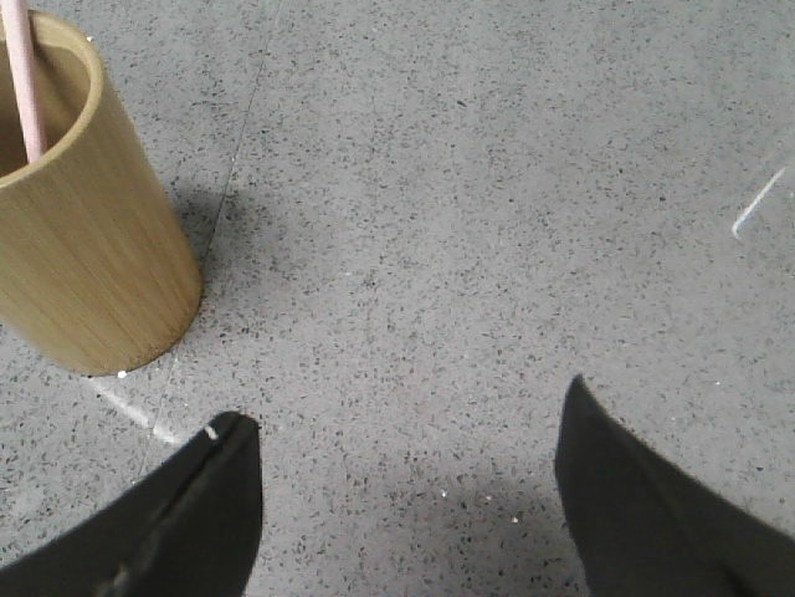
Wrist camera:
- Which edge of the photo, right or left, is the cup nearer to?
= left
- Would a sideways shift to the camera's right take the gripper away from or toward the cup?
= away from
